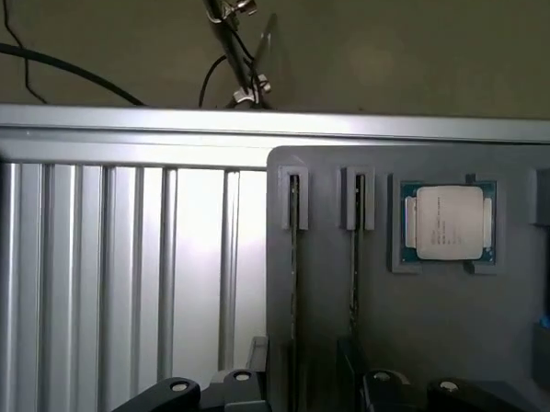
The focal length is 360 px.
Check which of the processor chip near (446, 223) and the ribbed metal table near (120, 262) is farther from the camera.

The ribbed metal table.

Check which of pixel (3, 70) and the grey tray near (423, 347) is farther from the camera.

Pixel (3, 70).

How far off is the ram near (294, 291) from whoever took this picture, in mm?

211 mm.

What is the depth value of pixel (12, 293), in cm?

23.5 cm.

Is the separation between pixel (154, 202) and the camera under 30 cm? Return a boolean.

True

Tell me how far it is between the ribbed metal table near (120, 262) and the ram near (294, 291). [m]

0.115 m.

